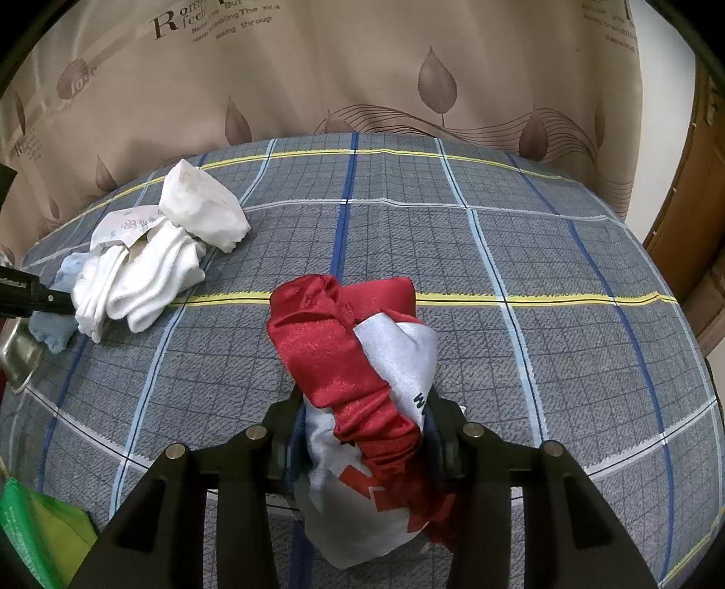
Depth reading at the satin fabric at (353, 362) in centimetres? Format: JSON
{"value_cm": 8.9}

Which sits in front relative to the camera, the socks at (145, 281) or the curtain at (362, 68)? Format: JSON
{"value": "socks"}

Tell me the distance between the camera and the point at (409, 193). [centimetres] Format: JSON
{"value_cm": 23.3}

Check which of the point at (400, 125) and the point at (221, 404) is farther from the camera. Format: JSON
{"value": "point at (400, 125)"}

Which of these is closer to the viewer: the point at (374, 235) or the point at (209, 156)? Format: JSON
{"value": "point at (374, 235)"}

For this image, determine the depth of the point at (440, 330). [centimetres] Format: JSON
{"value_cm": 14.2}

Find the depth of the point at (454, 123). [centimetres] Format: JSON
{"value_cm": 29.8}

